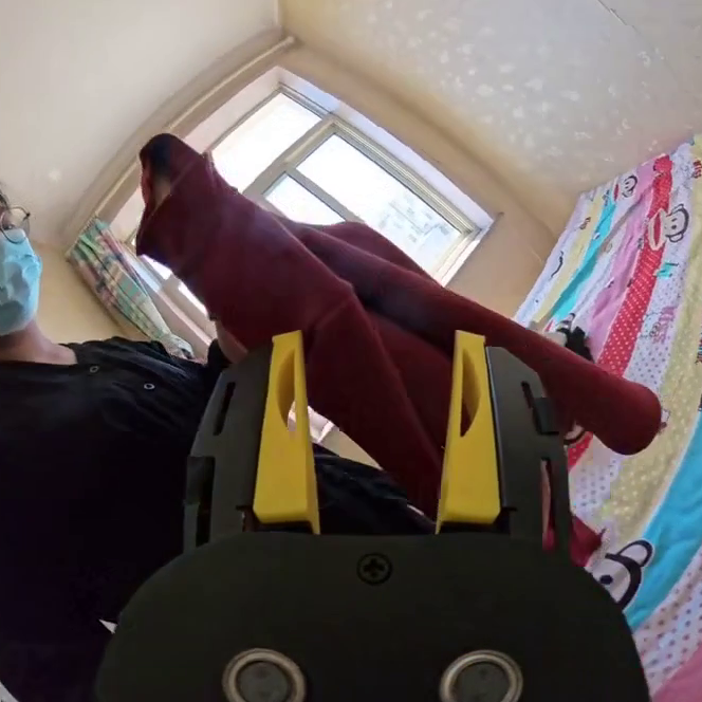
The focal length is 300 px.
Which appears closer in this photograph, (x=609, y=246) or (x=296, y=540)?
(x=296, y=540)

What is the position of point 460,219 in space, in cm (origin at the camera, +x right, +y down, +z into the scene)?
(81.8, -98.8, 199.4)

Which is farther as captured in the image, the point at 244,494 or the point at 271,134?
the point at 271,134

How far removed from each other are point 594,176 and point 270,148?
2407 millimetres

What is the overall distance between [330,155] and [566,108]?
1.745m

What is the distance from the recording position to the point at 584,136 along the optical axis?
1010 mm

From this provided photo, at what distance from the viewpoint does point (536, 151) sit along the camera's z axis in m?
1.352

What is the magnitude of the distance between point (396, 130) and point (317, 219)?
896 millimetres

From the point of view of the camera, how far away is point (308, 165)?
2070 millimetres

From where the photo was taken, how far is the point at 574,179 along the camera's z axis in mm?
1297

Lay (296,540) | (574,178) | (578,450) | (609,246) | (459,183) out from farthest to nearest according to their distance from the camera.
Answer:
(459,183), (574,178), (609,246), (578,450), (296,540)

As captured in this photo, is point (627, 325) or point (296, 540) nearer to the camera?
point (296, 540)

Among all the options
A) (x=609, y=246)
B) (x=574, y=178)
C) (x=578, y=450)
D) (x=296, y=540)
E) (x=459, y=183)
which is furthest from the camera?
(x=459, y=183)

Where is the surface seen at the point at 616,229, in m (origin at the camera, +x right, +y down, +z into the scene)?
(1.118, -0.500, 0.863)

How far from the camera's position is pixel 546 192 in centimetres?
157.2

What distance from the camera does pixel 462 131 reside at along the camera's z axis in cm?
164.8

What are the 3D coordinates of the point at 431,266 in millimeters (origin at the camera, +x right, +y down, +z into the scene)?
(587, -610, 2045)

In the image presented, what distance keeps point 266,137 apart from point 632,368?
282.6 cm

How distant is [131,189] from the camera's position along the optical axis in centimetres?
175.4

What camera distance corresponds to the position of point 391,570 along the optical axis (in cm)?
4.5

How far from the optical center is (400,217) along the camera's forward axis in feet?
6.736

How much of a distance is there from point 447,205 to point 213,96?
218.3 centimetres

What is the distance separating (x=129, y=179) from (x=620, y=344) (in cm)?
307.3
